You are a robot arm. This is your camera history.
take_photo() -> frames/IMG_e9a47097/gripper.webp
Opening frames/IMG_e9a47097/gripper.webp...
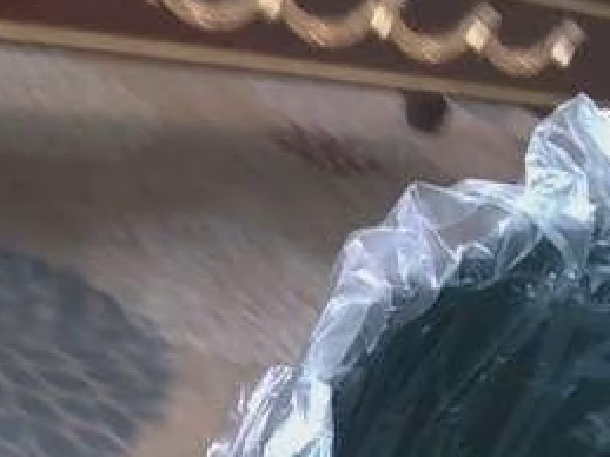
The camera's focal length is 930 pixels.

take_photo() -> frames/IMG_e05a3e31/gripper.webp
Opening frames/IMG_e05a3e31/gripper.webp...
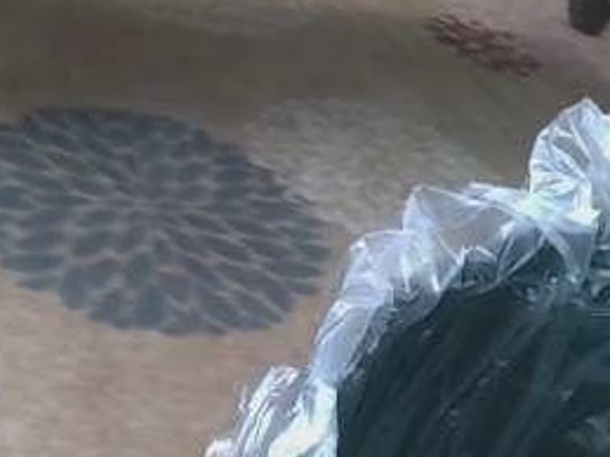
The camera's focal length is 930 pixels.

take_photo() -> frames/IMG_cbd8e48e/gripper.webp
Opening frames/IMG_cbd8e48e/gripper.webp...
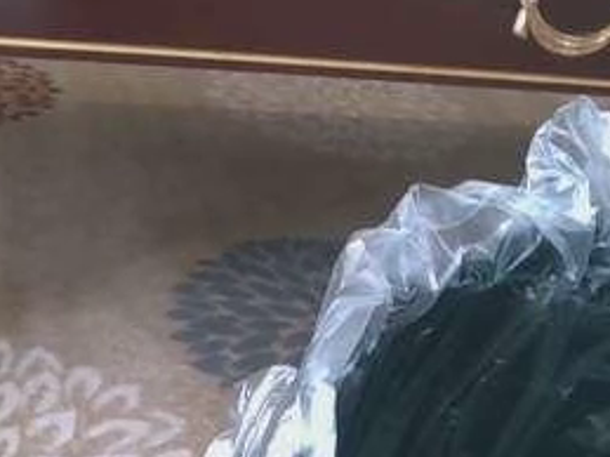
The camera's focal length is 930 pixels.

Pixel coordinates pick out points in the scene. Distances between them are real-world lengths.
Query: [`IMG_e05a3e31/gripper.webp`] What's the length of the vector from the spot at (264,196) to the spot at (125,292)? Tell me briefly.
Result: Around 24.9 cm.
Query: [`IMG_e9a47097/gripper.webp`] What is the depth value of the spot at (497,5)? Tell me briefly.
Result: The camera is 86.2 cm from the spot at (497,5).
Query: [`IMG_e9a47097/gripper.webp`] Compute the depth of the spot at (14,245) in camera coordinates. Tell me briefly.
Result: Roughly 101.3 cm from the viewpoint.
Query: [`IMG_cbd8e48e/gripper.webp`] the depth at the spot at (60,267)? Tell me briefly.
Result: 101.6 cm.
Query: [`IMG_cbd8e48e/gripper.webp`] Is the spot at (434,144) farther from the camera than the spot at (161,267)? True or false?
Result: True
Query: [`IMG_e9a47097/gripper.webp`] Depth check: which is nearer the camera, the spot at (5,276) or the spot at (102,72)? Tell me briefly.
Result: It's the spot at (5,276).
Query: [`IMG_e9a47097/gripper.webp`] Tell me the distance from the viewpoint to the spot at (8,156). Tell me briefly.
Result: I'd estimate 121.6 cm.
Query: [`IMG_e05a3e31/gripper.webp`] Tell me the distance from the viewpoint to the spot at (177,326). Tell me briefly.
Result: The camera is 78.1 cm from the spot at (177,326).
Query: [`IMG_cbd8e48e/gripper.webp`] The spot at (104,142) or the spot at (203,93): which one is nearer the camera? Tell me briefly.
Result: That would be the spot at (104,142).
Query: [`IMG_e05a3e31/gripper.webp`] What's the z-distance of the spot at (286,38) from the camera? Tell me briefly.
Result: 136.9 cm or so.
